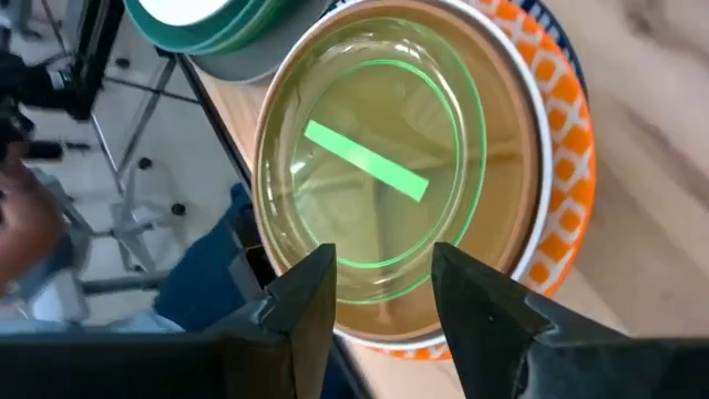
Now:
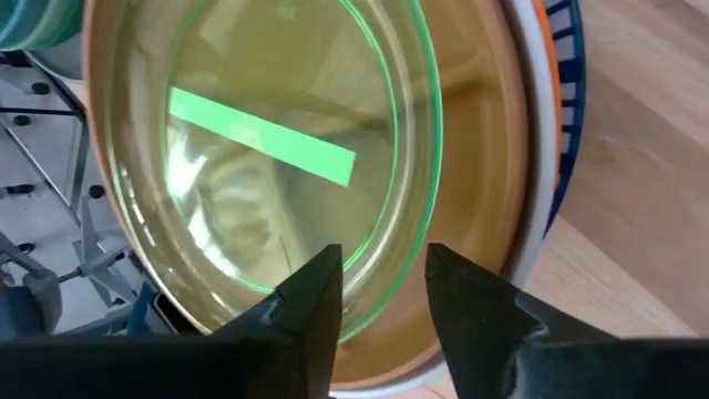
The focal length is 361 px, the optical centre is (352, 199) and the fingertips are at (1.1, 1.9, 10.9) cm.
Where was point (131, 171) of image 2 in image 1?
[271, 166]
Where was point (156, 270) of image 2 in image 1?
[273, 233]
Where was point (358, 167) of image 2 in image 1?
[428, 192]
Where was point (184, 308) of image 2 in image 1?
[284, 259]
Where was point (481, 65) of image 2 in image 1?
[516, 146]
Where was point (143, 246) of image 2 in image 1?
[267, 214]
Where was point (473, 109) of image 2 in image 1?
[509, 170]
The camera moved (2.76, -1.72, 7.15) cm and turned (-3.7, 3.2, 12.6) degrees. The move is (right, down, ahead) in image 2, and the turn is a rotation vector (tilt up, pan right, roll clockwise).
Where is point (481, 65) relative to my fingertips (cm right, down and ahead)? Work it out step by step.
In image 1: (516, 146)
Lens distortion: small, but the parallax is too slight for a reliable depth
Depth ~ 9.3 cm
Right of the camera = (x - centre x) * depth / focal length = (481 - 352) * 9.3 / 361 = 3.3 cm
Down from the camera = (y - centre y) * depth / focal length = (65 - 199) * 9.3 / 361 = -3.5 cm
From the fingertips = (right, down, depth) - fingertips = (3.3, -3.5, 9.3) - (1.1, 1.9, 10.9) = (2.2, -5.4, -1.6) cm
Is that point where the fingertips would close? no
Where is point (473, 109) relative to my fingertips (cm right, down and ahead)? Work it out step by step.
In image 1: (509, 170)
Lens distortion: small
Without the rotation = (509, 170) rotated by (3.7, -3.2, -12.6) degrees = (475, 116)
Shift in y = 116 - 109 = 7 px, too small to triangulate
Depth ~ 9.8 cm
Right of the camera = (x - centre x) * depth / focal length = (473 - 352) * 9.8 / 361 = 3.3 cm
Down from the camera = (y - centre y) * depth / focal length = (109 - 199) * 9.8 / 361 = -2.4 cm
From the fingertips = (right, down, depth) - fingertips = (3.3, -2.4, 9.8) - (1.1, 1.9, 10.9) = (2.2, -4.3, -1.1) cm
Is that point where the fingertips would close? no
